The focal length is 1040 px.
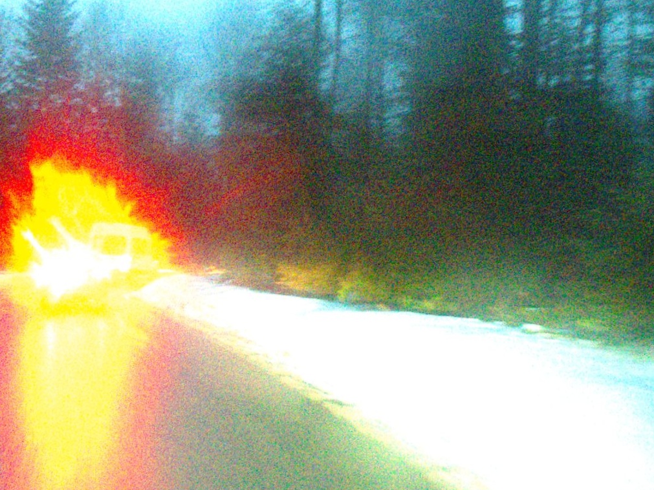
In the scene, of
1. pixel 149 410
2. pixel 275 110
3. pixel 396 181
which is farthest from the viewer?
pixel 275 110

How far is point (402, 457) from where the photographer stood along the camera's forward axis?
786 centimetres

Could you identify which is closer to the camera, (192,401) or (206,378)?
(192,401)

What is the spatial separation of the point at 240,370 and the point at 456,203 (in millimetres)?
9035

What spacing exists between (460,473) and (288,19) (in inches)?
1115

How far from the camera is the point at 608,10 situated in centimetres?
3239

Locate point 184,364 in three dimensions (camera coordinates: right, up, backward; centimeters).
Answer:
(-186, -149, -1354)

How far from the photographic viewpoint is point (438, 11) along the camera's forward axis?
69.9ft

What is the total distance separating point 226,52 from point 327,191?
6.78 m

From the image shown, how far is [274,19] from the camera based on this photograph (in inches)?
1343

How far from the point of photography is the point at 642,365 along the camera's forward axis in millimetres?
12651

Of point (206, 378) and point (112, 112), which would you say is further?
point (112, 112)

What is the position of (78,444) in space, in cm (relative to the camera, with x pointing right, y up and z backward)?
(-193, -148, -800)

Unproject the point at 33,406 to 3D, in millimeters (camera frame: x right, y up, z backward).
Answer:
(-2861, -1503, -10034)

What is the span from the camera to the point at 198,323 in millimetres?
21591

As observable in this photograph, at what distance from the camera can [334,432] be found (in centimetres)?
887

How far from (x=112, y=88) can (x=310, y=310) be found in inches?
2211

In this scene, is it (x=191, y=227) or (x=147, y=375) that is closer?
(x=147, y=375)

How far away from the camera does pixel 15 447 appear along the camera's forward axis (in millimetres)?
7911

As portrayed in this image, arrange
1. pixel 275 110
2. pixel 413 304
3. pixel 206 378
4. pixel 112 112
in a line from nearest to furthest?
1. pixel 206 378
2. pixel 413 304
3. pixel 275 110
4. pixel 112 112

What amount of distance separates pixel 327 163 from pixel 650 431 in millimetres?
26637

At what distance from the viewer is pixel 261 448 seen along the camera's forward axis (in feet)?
26.1

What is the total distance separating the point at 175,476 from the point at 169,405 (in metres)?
2.98
